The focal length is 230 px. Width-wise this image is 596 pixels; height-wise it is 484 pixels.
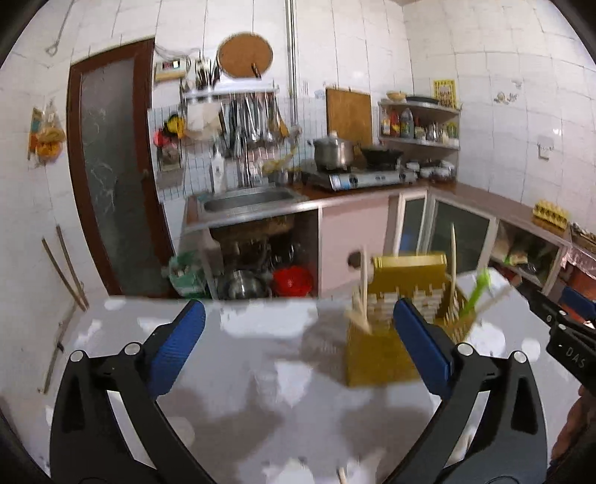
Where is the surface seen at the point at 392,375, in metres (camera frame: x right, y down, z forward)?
(0.122, 0.179, 0.241)

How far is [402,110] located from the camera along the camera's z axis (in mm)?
1598

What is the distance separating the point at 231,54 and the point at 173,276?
1385 mm

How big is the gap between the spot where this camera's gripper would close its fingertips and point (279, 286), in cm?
117.6

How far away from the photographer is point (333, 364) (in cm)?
29.9

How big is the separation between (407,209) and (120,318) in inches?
60.37

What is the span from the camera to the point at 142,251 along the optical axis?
4.269ft

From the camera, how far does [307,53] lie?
125.0 cm

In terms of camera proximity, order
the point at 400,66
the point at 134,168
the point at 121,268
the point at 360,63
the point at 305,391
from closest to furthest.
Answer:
1. the point at 305,391
2. the point at 134,168
3. the point at 121,268
4. the point at 360,63
5. the point at 400,66

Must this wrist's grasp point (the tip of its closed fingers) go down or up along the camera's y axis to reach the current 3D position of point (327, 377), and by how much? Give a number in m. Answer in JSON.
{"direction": "down", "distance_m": 0.163}

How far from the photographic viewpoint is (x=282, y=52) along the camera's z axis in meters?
1.19

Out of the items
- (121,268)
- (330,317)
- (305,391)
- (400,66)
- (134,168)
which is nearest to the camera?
(305,391)

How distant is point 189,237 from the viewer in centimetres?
140.8

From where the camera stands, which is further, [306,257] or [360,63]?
[360,63]

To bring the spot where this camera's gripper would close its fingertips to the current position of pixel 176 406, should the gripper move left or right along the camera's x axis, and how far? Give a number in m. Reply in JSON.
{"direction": "left", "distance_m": 0.166}

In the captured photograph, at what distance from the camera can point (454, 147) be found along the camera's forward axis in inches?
58.66

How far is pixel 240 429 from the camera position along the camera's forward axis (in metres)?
0.20

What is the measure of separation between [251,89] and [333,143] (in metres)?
0.60

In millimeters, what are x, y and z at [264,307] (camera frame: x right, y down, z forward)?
(-63, 133, 416)

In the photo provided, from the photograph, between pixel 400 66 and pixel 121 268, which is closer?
pixel 121 268

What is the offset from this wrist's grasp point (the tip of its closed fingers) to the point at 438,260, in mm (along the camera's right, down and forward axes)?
(181, -4, 125)

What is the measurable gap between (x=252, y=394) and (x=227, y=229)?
82.9 centimetres

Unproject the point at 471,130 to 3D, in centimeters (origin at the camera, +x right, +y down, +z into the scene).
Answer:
(144.0, -88.5, 135.0)

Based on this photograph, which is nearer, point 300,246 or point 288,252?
point 300,246

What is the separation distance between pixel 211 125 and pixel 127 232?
0.88 m

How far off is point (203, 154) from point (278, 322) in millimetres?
1222

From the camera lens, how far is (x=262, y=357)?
313mm
